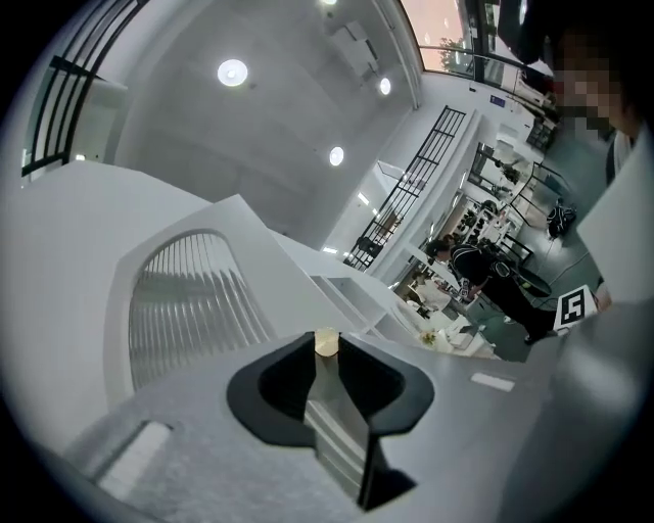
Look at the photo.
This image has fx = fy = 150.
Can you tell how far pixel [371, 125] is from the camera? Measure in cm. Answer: 445.3 centimetres
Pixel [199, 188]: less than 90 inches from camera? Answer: No
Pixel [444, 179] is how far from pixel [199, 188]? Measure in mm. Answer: 6993 millimetres
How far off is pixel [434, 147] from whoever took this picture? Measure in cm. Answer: 372.1 centimetres
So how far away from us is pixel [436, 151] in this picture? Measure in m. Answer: 3.708 metres
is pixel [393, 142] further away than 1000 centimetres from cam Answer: No
